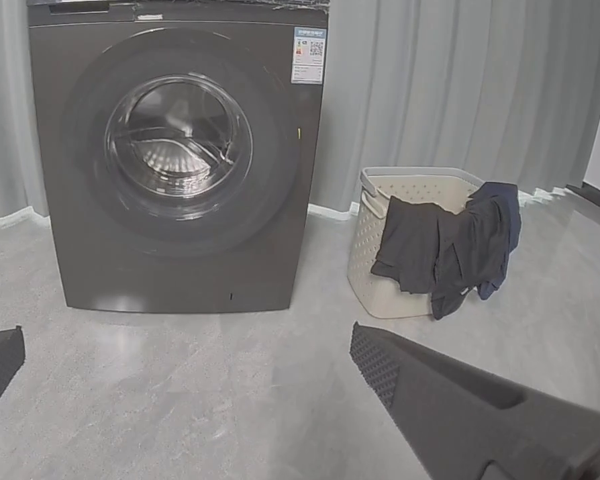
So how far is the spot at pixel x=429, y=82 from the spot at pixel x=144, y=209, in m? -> Just about 1.3 metres.
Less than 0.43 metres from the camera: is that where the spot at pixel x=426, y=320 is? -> no
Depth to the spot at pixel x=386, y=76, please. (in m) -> 1.3 metres, roughly.
